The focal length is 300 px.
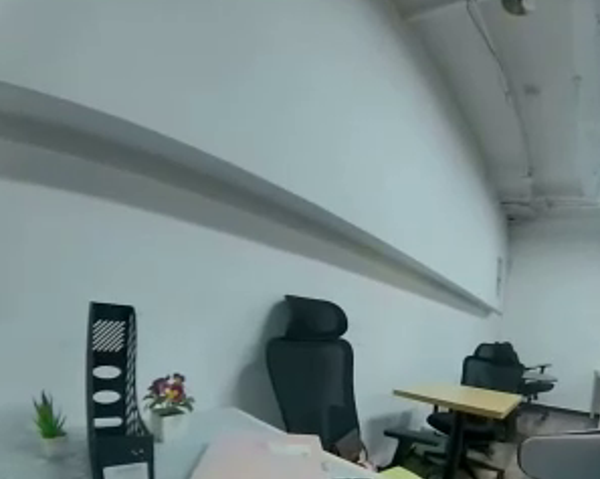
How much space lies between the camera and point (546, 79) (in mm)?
2192

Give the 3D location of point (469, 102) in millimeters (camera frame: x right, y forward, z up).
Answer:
(1497, 2595, 1358)

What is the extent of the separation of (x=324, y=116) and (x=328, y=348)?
36.84 inches

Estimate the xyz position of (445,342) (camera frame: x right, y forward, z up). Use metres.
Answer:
(1.325, 2.453, -0.897)

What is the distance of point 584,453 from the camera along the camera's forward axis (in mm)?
78

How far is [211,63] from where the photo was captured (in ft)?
2.90

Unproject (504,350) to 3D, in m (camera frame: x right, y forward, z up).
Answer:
(1.668, 2.026, -0.837)

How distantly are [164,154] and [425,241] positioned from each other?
1529 mm

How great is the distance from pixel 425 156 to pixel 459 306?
1675 millimetres

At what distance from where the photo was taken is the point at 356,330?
4.978ft

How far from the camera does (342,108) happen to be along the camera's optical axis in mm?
1313

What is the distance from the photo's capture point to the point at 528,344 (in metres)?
3.47

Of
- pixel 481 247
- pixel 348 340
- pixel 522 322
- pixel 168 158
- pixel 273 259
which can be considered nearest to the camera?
pixel 168 158

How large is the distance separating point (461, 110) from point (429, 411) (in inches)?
110.35

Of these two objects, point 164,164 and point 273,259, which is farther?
point 273,259

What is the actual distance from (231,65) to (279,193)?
1.409 feet

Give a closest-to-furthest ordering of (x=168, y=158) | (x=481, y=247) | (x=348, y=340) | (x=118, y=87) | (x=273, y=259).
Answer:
(x=118, y=87)
(x=168, y=158)
(x=273, y=259)
(x=348, y=340)
(x=481, y=247)

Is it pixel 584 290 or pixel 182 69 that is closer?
pixel 182 69

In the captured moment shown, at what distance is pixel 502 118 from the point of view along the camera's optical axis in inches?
103.34

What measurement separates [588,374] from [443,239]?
11.142 ft

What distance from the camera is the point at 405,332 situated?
74.93 inches

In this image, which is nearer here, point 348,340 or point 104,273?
point 104,273

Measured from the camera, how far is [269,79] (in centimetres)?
103.7
